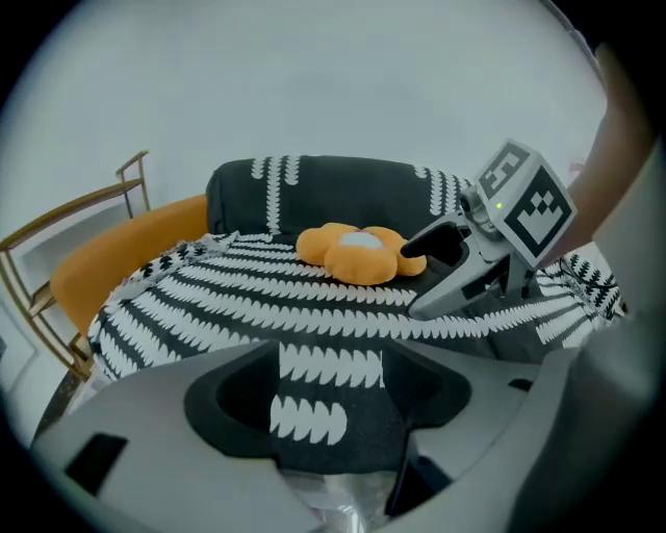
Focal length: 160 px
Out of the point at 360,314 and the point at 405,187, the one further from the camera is the point at 405,187.
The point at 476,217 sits 5 inches from the camera.
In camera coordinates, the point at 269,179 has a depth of 21 inches.
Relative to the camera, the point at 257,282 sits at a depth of 12 inches.
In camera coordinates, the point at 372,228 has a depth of 20 inches.
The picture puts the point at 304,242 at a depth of 15 inches.
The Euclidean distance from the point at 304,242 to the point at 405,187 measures 17 inches.
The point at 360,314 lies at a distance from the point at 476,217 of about 8 inches.
